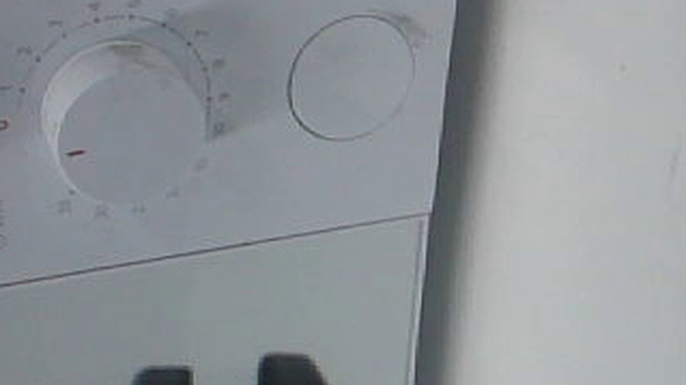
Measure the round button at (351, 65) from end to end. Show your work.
Physical size ≈ 3.4 cm
Opposite edges: (351, 16), (351, 138)
Size in pixels = 138 - 16 = 122 px
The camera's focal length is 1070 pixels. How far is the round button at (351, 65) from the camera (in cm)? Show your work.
Distance from the camera = focal length * physical size / size in pixels = 1070 * 3.4 / 122 = 29.8 cm
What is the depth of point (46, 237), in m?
0.272
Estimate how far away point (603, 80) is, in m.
0.253
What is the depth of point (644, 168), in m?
0.239
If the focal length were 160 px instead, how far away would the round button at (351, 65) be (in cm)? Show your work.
Distance from the camera = focal length * physical size / size in pixels = 160 * 3.4 / 122 = 4.5 cm
